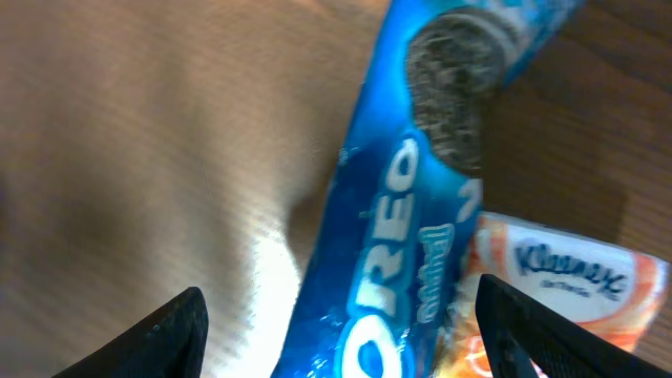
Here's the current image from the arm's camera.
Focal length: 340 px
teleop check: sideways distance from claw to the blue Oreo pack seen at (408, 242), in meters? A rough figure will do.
0.02 m right.
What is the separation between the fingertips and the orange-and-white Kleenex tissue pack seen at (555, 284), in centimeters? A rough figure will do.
7 cm.
